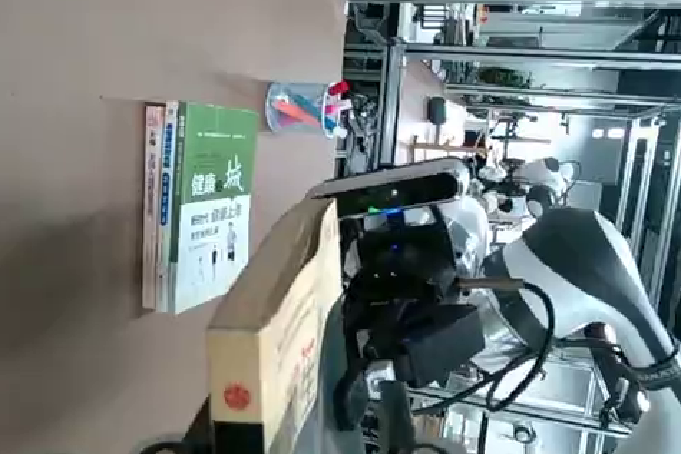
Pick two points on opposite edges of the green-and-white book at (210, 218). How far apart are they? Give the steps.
True size ≈ 23.6 cm
Opposite edges: (205, 302), (218, 106)
Size in the image = sqrt((218 - 205)^2 + (302 - 106)^2) = 196 px
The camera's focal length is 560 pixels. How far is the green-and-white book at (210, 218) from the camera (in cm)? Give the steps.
Depth = focal length * true size / size in the image = 560 * 23.6 / 196 = 67.4 cm
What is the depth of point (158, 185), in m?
0.606
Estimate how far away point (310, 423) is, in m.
0.148
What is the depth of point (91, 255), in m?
0.543
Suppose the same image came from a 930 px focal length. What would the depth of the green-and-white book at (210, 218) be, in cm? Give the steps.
Depth = focal length * true size / size in the image = 930 * 23.6 / 196 = 112.0 cm
